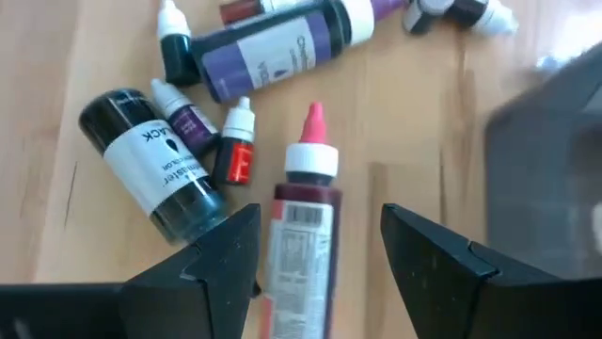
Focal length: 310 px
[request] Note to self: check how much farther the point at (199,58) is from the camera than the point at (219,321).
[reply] 0.086 meters.
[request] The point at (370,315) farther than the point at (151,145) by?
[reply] 0.027 meters.
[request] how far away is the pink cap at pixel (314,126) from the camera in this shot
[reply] 0.161 meters.
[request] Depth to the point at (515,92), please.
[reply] 0.193 meters.
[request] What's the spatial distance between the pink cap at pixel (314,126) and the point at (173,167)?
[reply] 0.073 meters.
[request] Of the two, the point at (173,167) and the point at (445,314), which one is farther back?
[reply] The point at (173,167).
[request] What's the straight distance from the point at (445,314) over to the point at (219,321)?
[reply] 0.051 meters.
